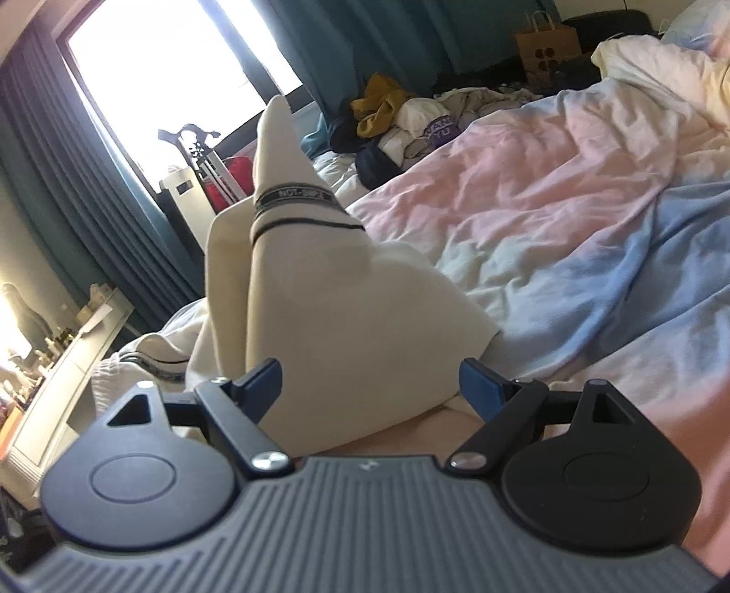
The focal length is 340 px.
What's the distance from my viewpoint to the garment located at (329, 310), in millimeters?
214 mm.
How much is the distance from the garment located at (329, 310) to the point at (176, 414), in millimeters?
141 mm.
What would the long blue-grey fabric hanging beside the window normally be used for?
covering the window and blocking light
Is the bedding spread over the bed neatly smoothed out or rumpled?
rumpled
is the point at (313, 122) behind the point at (281, 24) depth-wise
Yes.
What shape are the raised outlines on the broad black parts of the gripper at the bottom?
oval
